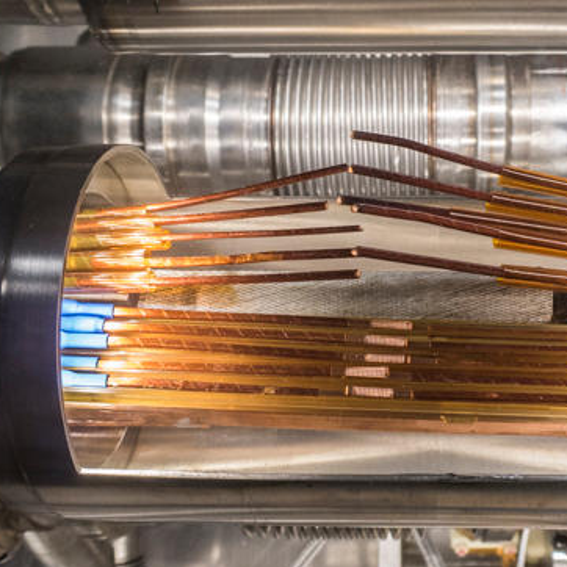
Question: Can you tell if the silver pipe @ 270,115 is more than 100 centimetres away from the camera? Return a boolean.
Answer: False

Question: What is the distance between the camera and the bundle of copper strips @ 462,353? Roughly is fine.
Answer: 32 centimetres

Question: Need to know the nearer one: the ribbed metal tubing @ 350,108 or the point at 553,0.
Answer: The point at 553,0

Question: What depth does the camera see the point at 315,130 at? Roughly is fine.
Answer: 43 centimetres

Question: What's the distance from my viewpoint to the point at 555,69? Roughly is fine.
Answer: 44 centimetres

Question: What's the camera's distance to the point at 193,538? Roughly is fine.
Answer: 48 centimetres

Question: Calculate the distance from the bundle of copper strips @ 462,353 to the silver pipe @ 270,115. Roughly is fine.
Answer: 16 centimetres

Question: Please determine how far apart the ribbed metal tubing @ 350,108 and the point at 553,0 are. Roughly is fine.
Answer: 11 centimetres

